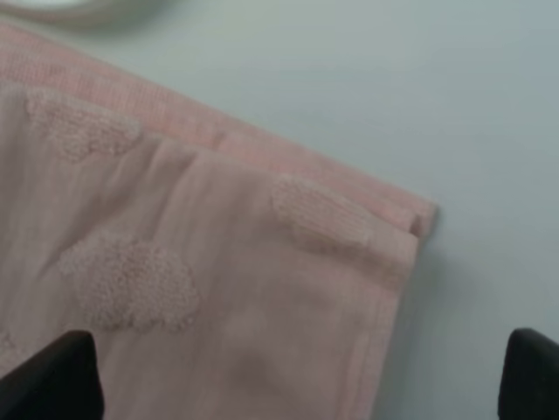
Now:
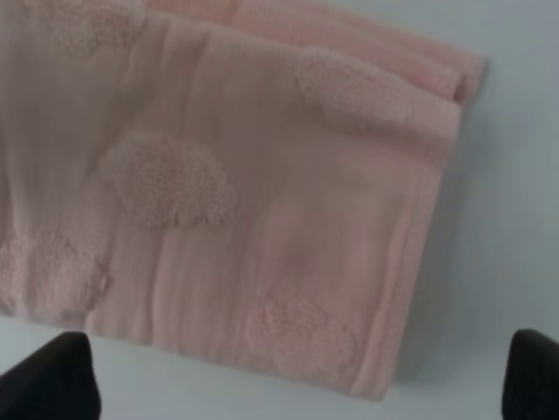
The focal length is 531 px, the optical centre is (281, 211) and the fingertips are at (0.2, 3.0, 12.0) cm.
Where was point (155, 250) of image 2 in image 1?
[102, 352]
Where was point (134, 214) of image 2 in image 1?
[86, 311]
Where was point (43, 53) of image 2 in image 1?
[33, 153]
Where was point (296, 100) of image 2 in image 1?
[269, 216]
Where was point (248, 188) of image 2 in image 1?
[211, 294]
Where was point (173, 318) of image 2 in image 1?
out of view
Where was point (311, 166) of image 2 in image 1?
[276, 279]
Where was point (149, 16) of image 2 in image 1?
[144, 133]
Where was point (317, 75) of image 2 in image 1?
[290, 197]
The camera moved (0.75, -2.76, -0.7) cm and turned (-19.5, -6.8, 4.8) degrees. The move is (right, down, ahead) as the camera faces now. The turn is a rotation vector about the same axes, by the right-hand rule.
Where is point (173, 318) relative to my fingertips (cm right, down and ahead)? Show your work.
Match in image 1: out of view, so can't triangulate
Estimated depth ≈ 19.4 cm
Right of the camera = (x - centre x) * depth / focal length = (173 - 281) * 19.4 / 531 = -3.9 cm
Down from the camera = (y - centre y) * depth / focal length = (318 - 211) * 19.4 / 531 = 3.9 cm
Offset = (right, down, depth) - fingertips = (-3.9, 3.9, 19.4) - (0.2, 3.0, 12.0) = (-4.1, 0.9, 7.4) cm
Between the fingers? no
